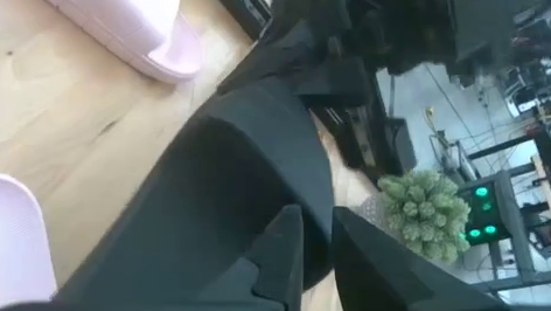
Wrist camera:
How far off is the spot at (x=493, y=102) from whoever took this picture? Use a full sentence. The range from the camera to the spot at (x=493, y=102) is 162.5 in.
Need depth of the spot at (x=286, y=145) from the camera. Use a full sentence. The depth at the spot at (x=286, y=145) is 6.6 in.
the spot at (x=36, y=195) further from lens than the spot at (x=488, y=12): Yes
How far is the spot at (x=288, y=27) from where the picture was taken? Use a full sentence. As far as I can tell, the spot at (x=288, y=27) is 8.3 in from the camera.
